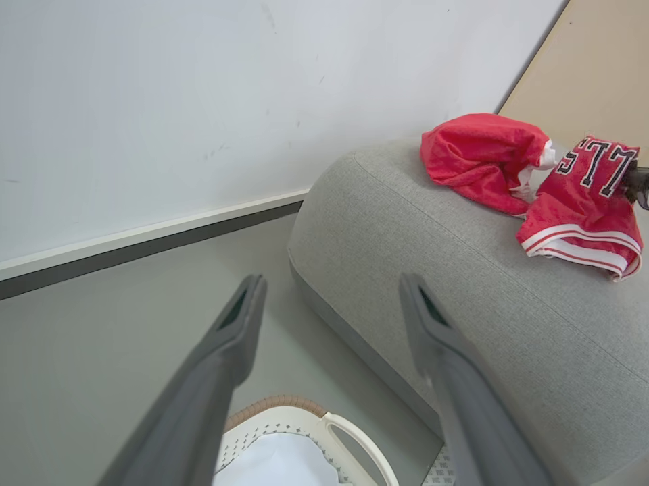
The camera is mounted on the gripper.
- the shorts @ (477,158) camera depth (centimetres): 45.2
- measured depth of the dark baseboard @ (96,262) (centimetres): 56.5
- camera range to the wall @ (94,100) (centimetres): 42.2
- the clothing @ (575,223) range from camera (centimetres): 38.9
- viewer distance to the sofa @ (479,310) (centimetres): 40.0
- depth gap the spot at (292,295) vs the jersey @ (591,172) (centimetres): 31.2
